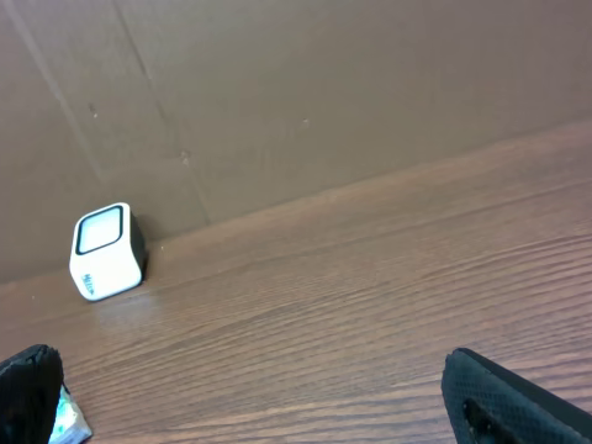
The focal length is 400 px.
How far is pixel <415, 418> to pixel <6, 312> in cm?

61.7cm

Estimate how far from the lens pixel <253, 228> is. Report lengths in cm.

58.4cm

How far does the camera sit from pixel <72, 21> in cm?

50.5cm

